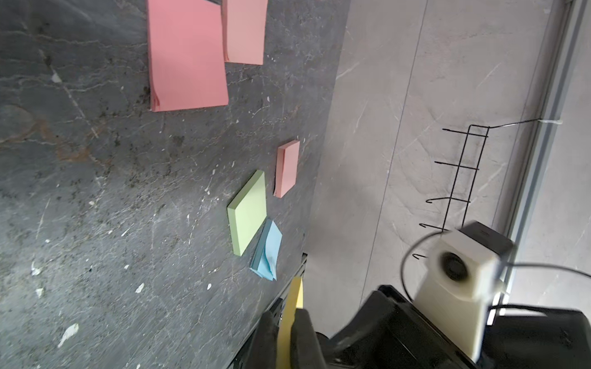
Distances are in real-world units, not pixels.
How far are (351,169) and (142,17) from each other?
67.3 cm

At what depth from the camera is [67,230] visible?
0.151m

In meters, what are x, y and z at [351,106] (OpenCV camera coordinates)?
(0.153, -0.202, 0.769)

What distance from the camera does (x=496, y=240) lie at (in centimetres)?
18.0

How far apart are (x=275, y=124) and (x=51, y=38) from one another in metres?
0.290

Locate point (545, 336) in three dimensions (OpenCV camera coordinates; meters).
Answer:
(0.162, 0.092, 0.193)

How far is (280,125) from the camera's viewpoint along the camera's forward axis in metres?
0.418

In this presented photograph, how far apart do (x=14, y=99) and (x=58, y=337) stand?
12.7 centimetres

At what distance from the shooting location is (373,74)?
29.22 inches

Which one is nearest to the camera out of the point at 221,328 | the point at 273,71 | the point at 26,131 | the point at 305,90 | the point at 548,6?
the point at 26,131

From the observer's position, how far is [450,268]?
0.603 ft

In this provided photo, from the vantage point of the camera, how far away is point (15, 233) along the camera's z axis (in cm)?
12.8

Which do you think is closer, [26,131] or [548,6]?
[26,131]

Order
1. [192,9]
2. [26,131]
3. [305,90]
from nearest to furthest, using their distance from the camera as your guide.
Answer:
[26,131], [192,9], [305,90]

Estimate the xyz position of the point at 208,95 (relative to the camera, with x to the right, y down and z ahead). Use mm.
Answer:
(-71, -68, 222)

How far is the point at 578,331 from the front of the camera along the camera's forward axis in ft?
0.626

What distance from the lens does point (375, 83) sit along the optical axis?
2.438ft

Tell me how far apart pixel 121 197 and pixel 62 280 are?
2.05 inches

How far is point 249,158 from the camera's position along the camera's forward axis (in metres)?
0.343

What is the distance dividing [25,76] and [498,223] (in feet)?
2.760

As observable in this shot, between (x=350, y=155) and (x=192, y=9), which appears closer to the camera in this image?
(x=192, y=9)

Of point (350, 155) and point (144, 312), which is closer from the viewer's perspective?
point (144, 312)

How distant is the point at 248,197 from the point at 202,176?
92 millimetres
